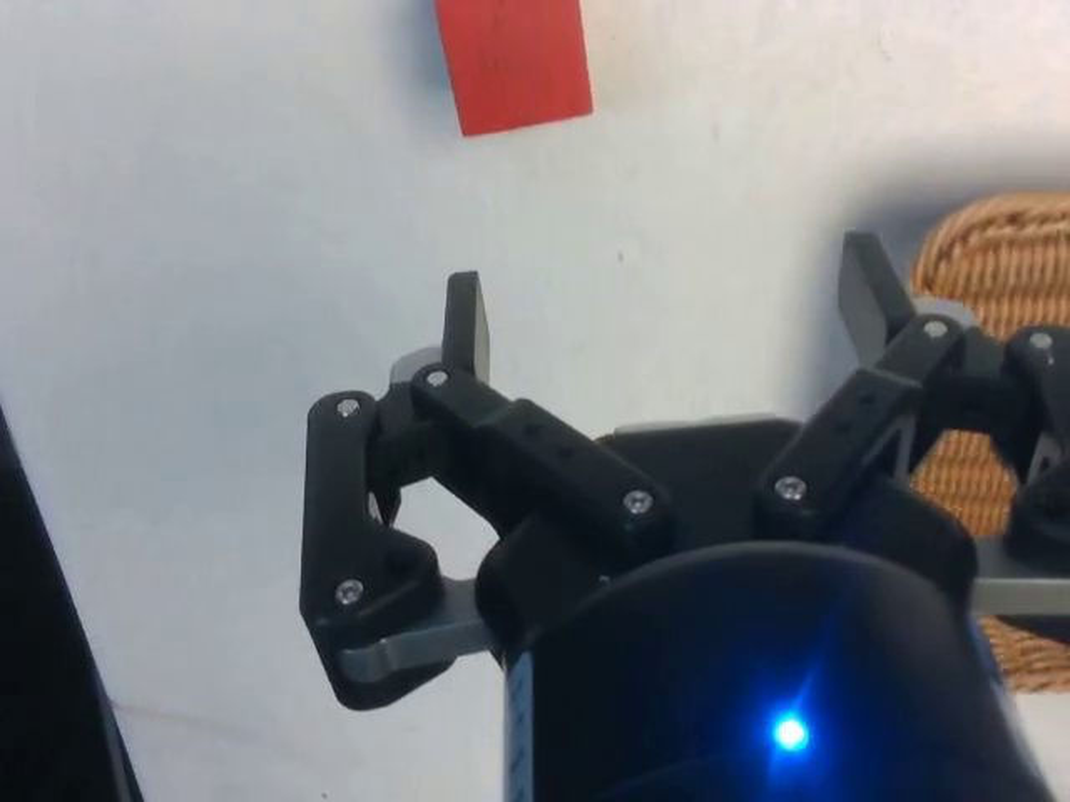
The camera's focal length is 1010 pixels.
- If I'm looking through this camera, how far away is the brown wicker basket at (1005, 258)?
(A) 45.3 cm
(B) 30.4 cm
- A
